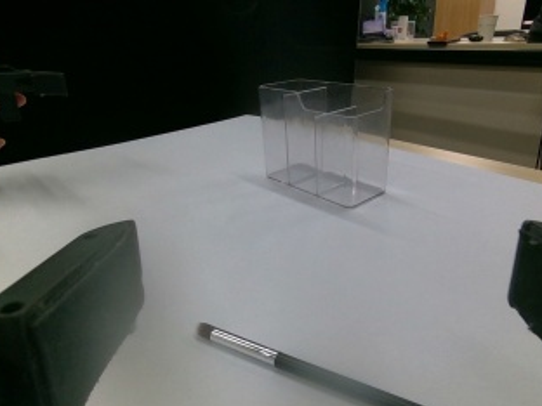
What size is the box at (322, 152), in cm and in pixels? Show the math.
True span ≈ 12.1 cm
Edge pixels: (320, 197), (326, 82)
Span in pixels = √((326 − 320)² + (197 − 82)²) = 115 px
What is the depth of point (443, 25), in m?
1.753
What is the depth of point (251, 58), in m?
1.022
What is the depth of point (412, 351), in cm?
19.3
